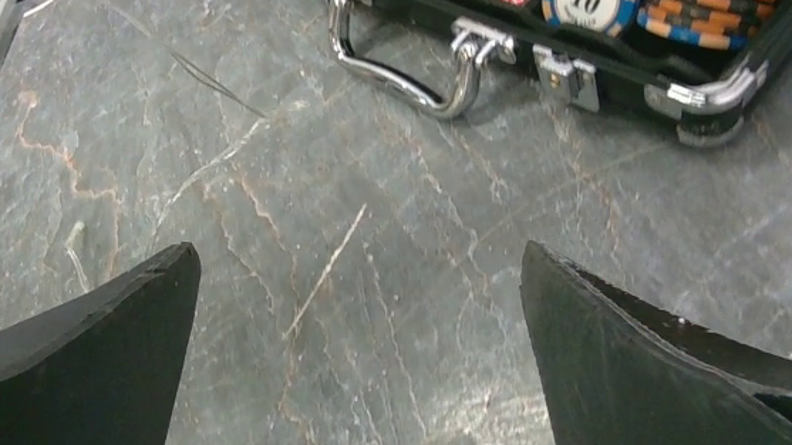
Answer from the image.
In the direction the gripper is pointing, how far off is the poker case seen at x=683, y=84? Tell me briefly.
7.5 cm forward.
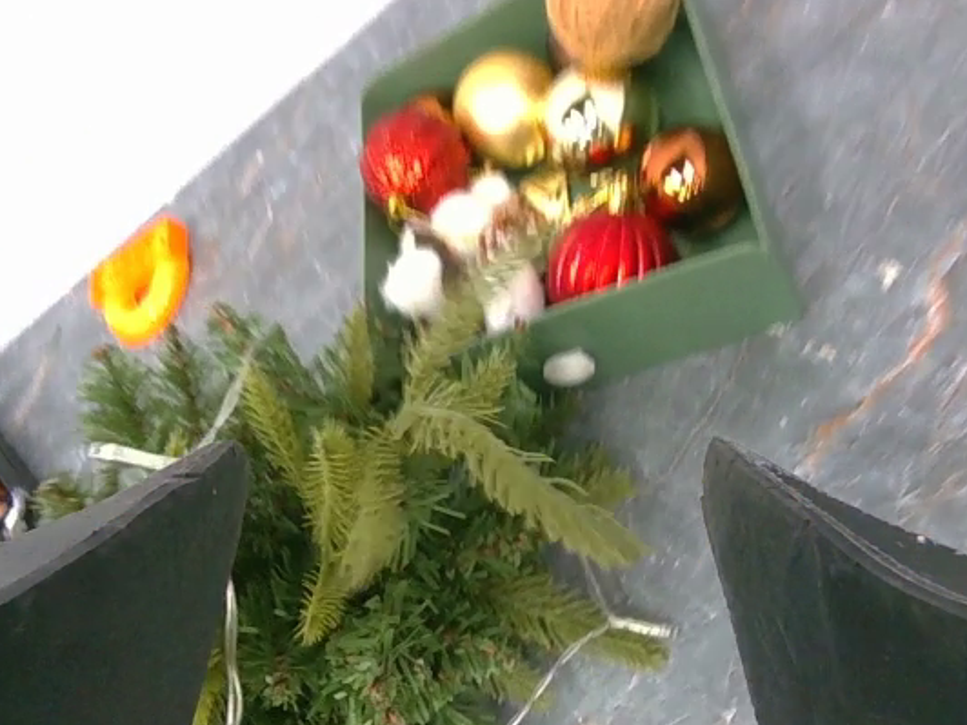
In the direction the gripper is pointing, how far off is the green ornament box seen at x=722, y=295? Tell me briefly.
12.6 cm forward.
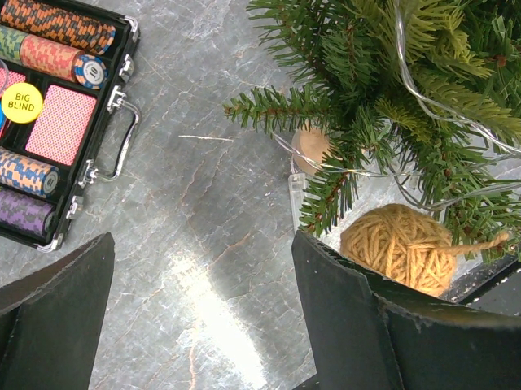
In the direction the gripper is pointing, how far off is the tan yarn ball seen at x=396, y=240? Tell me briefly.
1.0 cm forward.
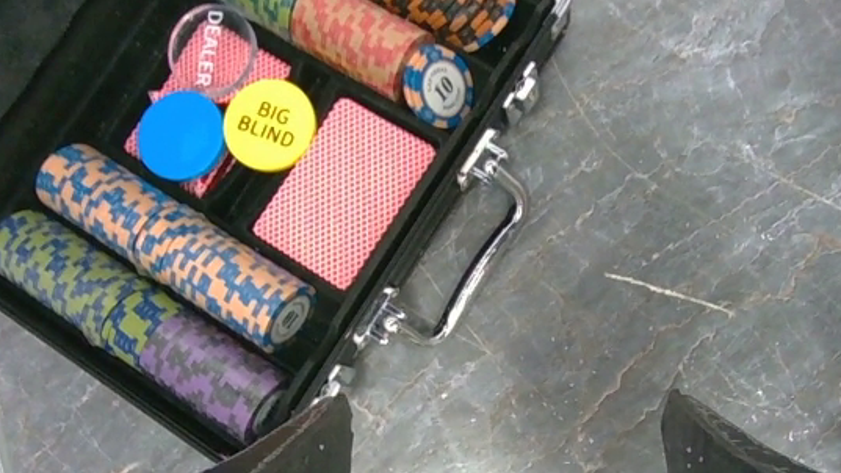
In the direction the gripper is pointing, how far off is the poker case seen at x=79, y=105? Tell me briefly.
24.7 cm forward.
